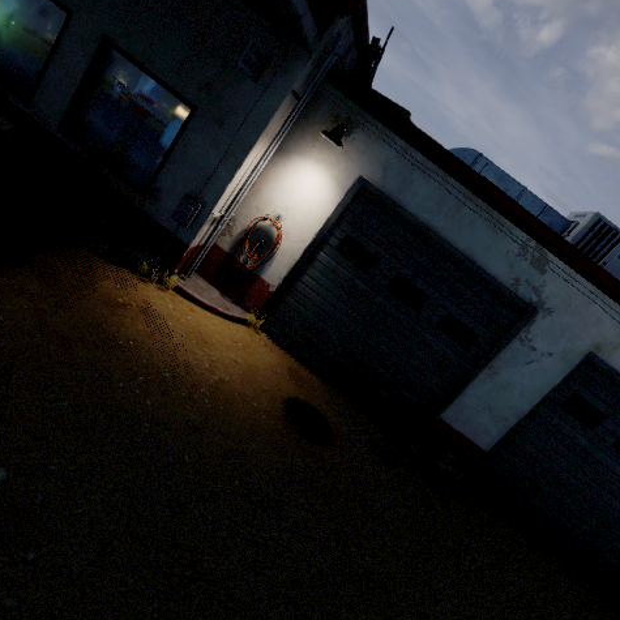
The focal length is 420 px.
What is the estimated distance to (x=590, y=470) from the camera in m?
7.28

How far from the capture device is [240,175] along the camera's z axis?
6.28 meters

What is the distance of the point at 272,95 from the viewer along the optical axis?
227 inches

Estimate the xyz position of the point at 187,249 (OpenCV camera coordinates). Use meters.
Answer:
(-1.92, -0.94, 6.46)

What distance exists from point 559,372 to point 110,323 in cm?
675

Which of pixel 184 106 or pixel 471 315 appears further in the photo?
pixel 471 315

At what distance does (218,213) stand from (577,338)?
6011 millimetres

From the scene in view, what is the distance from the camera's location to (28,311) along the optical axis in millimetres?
4256

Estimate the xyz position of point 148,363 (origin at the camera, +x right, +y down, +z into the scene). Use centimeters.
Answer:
(-188, 62, 484)

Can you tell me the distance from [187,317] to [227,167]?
2.30 metres

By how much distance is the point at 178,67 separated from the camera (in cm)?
588

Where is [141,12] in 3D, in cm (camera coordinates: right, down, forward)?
(-240, -422, 579)

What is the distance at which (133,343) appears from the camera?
4954 millimetres

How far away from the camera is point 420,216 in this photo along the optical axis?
6.65 metres

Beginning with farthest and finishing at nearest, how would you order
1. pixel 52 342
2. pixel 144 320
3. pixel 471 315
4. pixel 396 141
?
pixel 471 315
pixel 396 141
pixel 144 320
pixel 52 342

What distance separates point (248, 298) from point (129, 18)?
4.51 m

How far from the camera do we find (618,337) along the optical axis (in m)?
6.58

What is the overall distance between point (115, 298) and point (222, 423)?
220cm

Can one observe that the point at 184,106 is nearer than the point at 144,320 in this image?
No

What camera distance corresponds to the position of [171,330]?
18.8 ft

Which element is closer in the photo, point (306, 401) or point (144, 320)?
point (144, 320)

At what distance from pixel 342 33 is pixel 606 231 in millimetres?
5427

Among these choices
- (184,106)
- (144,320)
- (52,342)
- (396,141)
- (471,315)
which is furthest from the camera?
(471,315)
